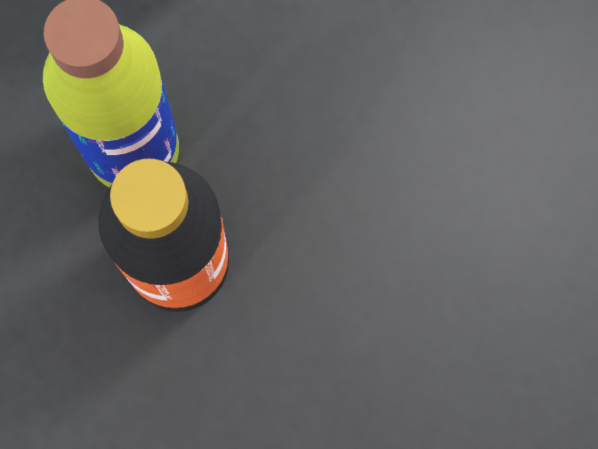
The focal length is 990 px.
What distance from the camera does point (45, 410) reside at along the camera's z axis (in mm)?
515

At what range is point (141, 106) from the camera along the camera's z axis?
438 mm

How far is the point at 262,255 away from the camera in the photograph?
0.537 metres

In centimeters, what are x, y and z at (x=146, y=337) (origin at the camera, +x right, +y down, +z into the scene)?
(-8.1, 5.9, 52.5)

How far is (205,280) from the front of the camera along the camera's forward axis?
0.474m

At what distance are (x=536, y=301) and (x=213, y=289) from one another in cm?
17.4

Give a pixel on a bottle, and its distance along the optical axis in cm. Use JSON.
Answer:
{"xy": [165, 233], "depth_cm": 40.5}

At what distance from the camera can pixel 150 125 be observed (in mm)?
462

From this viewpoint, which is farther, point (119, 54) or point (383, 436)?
point (383, 436)

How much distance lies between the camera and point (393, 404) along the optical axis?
1.710ft

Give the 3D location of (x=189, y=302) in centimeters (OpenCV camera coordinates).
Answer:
(-5.5, 4.0, 50.5)

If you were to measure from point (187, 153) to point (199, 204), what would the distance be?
0.423 ft

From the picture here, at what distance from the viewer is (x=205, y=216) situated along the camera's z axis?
428 mm

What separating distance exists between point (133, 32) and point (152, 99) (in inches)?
1.22

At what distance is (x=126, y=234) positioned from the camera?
41.5 cm

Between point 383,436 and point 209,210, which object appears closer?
point 209,210

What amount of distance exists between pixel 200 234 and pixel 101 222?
45 mm
